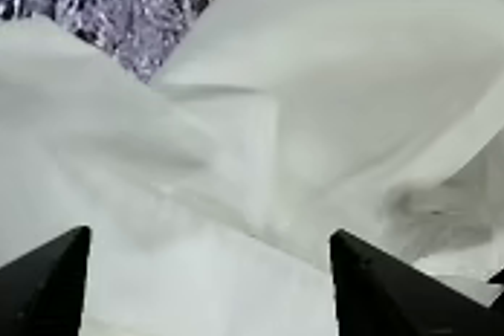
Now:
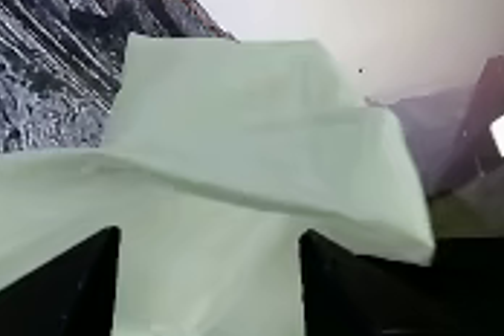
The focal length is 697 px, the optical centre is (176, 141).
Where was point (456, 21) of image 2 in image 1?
out of view
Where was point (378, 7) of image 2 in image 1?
out of view
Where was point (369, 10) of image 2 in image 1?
out of view
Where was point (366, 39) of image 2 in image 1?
out of view
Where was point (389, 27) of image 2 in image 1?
out of view
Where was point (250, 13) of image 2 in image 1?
out of view
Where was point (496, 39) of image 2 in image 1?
out of view
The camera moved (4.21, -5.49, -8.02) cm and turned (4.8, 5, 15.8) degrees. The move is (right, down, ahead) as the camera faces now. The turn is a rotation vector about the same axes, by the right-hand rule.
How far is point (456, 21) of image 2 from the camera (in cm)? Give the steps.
Match in image 1: out of view, so can't triangulate
Estimated depth: about 55.3 cm
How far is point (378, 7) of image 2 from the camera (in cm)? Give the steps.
Match in image 1: out of view, so can't triangulate
Estimated depth: about 50.4 cm
